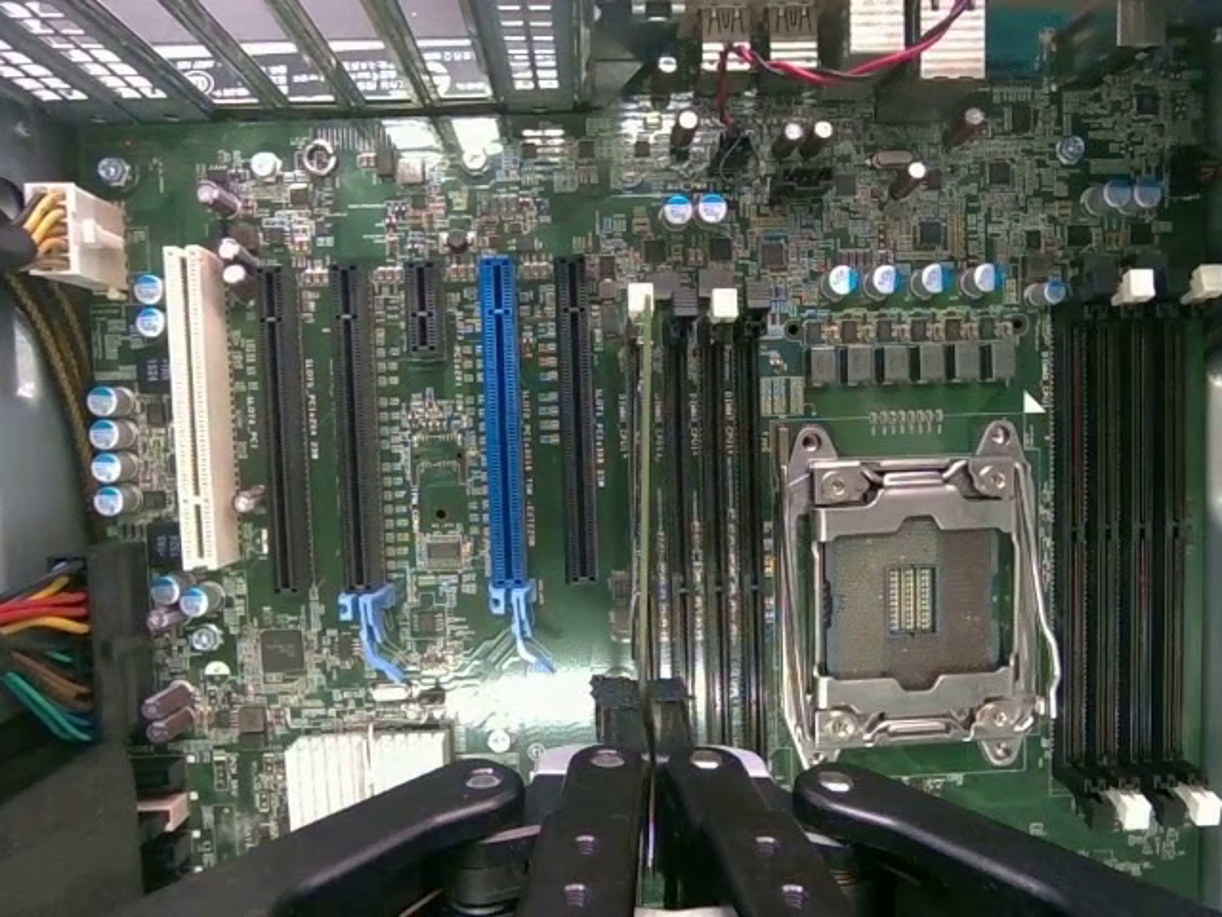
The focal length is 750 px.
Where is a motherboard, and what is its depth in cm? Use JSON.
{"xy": [642, 390], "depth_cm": 21.5}
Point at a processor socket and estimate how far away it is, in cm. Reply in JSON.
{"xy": [913, 616], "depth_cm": 22.1}
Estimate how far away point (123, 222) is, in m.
0.209
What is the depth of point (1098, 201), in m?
0.218
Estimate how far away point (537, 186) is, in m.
0.214
